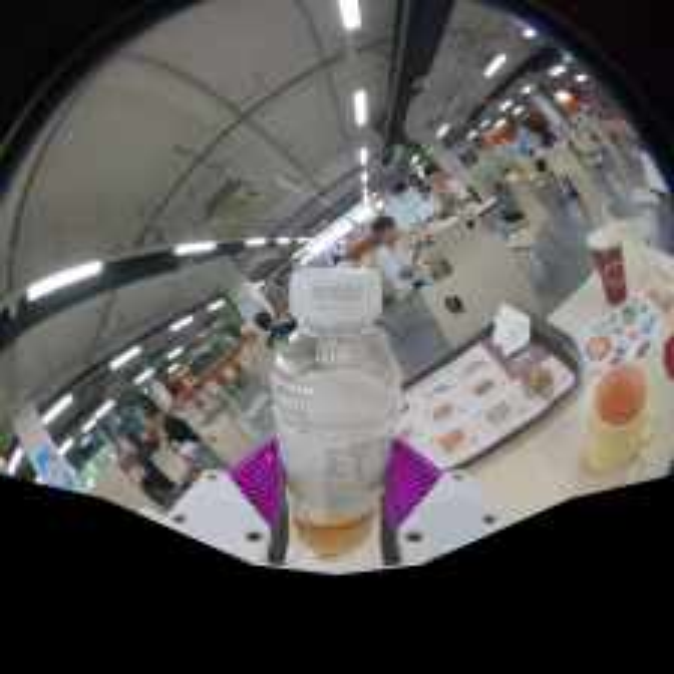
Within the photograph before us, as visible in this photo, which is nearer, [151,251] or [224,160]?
[151,251]

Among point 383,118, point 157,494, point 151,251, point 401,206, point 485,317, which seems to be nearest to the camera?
point 485,317

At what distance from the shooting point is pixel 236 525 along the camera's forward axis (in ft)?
0.211

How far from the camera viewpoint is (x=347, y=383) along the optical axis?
0.298ft

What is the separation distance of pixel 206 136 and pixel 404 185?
5.615 m

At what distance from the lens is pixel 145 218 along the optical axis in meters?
3.201

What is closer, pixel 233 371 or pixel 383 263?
pixel 383 263

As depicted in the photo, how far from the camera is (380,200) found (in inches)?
268.46

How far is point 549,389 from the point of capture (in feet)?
0.954

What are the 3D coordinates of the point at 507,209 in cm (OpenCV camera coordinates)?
(164.9, -123.6, 192.8)

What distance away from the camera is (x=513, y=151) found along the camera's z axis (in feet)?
13.000

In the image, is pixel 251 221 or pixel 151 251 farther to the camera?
pixel 251 221

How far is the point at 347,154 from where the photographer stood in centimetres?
595.4

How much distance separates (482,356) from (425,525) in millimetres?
491

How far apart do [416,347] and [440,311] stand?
1.927 m

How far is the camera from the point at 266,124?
3151mm

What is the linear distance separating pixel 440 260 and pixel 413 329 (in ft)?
3.373

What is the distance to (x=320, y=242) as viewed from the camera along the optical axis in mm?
7347

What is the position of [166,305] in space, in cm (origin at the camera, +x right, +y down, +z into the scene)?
(-475.0, -85.6, 617.9)

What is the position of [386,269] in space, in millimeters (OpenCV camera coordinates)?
(463, -629, 2397)

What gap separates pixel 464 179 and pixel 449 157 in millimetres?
747

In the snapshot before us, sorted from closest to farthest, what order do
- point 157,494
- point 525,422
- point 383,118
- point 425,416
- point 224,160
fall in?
point 525,422, point 425,416, point 157,494, point 224,160, point 383,118

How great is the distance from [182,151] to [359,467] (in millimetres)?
4302
